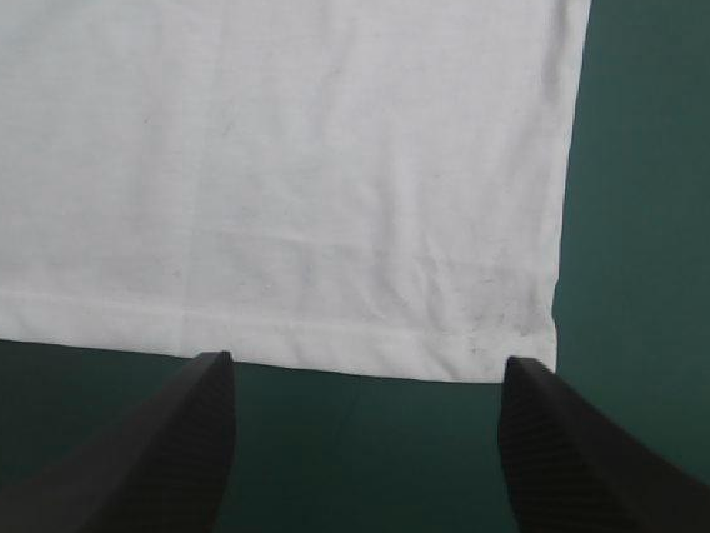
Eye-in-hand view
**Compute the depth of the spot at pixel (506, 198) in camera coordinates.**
roughly 27.5 centimeters

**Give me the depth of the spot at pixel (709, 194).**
roughly 28.2 centimeters

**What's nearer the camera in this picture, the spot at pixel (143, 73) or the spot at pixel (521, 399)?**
the spot at pixel (521, 399)

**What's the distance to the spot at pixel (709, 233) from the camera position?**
roughly 28.3 centimeters

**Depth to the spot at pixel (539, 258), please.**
roughly 27.9 centimeters

